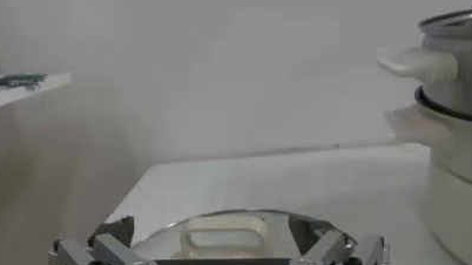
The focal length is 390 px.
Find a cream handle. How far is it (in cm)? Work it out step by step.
Position in the image: (419, 63)
Edge pixels: (382, 58), (457, 72)
Span in pixels = √((457 - 382)² + (72 - 58)²) = 76 px
True span ≈ 6.7 cm
Distance from the camera = focal length × true span / span in pixels = 390 × 6.7 / 76 = 34.4 cm
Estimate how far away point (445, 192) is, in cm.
35.3
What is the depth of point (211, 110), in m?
0.725
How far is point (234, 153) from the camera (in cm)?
73.7
